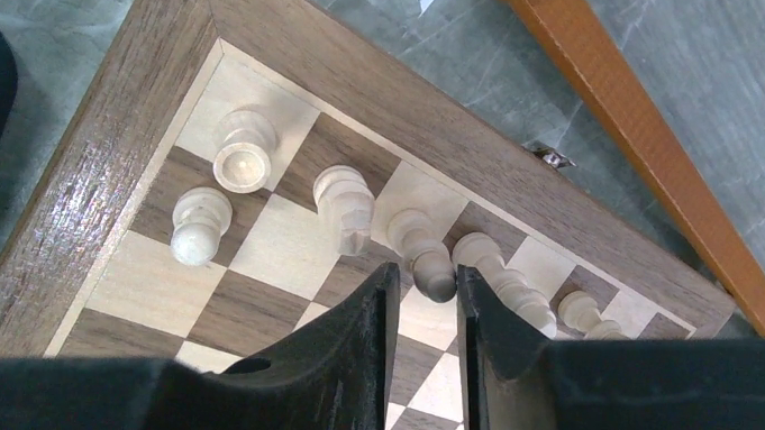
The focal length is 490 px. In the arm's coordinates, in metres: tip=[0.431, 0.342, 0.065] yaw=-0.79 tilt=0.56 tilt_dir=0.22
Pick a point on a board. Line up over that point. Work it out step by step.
Board: at (155, 307)
Where the gripper would land: (428, 273)
Error right in the picture: about -0.083 m
Error up in the picture: about -0.013 m
Picture right, in the arm's axes = (cos(yaw), sin(yaw)) = (cos(-0.79), sin(-0.79)) = (0.704, -0.710)
Picture up, in the arm's axes = (-sin(yaw), cos(yaw)) = (0.710, 0.704)
Move = error right * picture right + error up * picture up = -0.083 * (0.704, -0.710) + (-0.013) * (0.710, 0.704) = (-0.068, 0.050) m
Goal = tip + move = (0.431, 0.342) + (-0.068, 0.050) = (0.363, 0.392) m
Length of the move = sqrt((-0.068)^2 + 0.050^2) = 0.084 m
Lined up before moving (within 0.02 m)? 0.084 >= 0.02, so no
